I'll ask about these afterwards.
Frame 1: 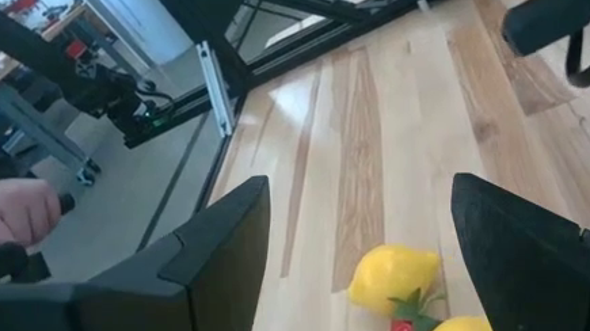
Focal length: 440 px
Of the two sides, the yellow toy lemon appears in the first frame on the right.
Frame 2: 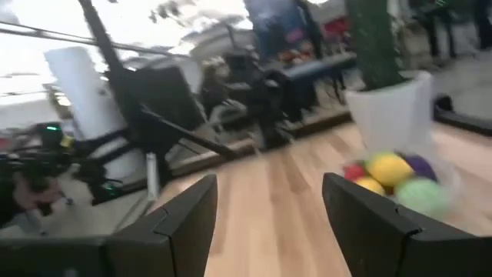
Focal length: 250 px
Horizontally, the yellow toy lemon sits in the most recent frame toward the right.
